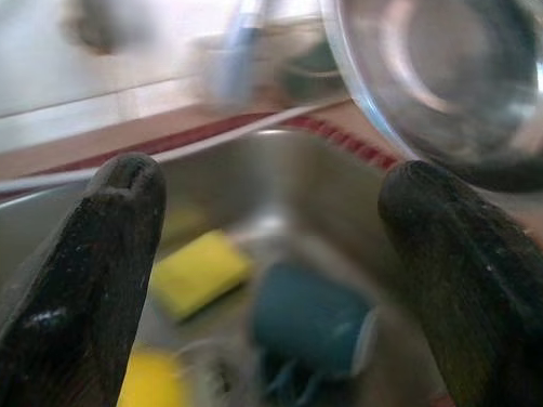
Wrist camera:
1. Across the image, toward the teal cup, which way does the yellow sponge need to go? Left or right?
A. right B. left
A.
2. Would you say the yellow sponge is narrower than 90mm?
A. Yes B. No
A.
